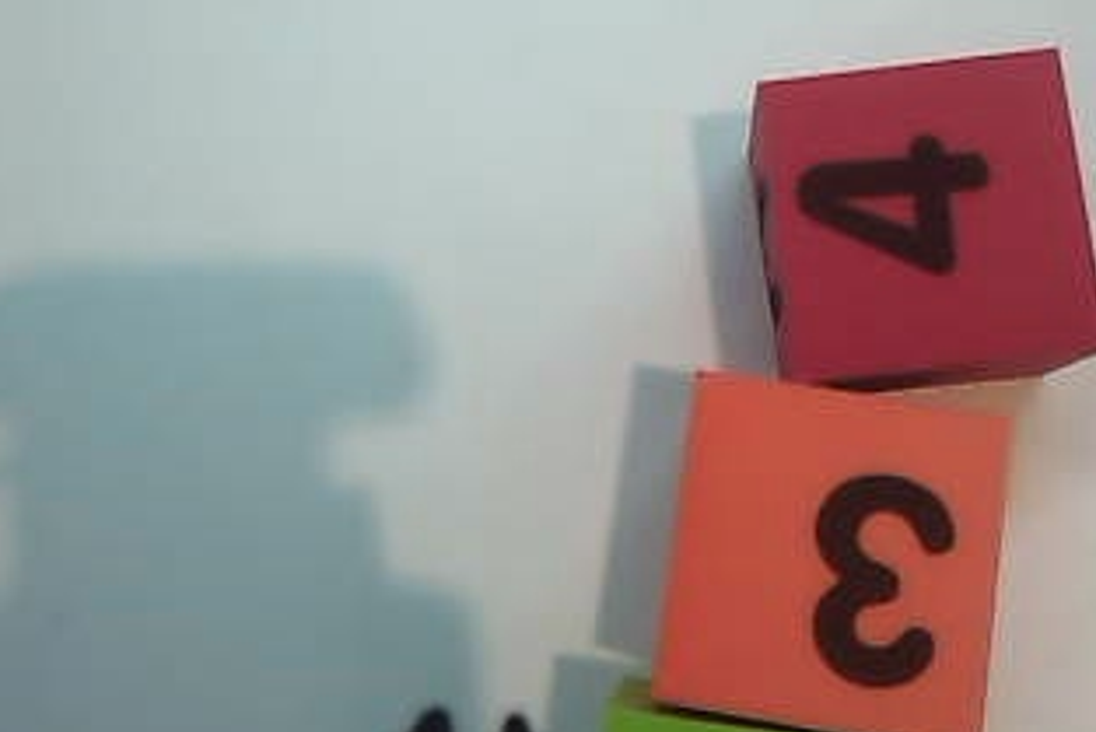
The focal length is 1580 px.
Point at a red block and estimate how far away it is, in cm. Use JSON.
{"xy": [926, 239], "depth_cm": 25.5}
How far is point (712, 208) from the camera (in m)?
0.31
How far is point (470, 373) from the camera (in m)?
0.30
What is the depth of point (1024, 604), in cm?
29.0
